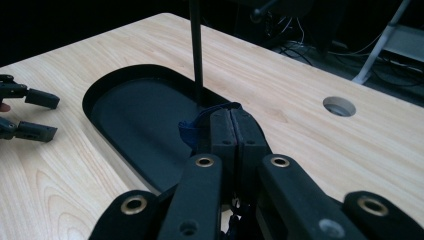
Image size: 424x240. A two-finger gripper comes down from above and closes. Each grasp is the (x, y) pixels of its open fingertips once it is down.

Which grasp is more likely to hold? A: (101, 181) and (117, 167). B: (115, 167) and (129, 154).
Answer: B

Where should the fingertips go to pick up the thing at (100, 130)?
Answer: [[114, 168], [132, 155]]

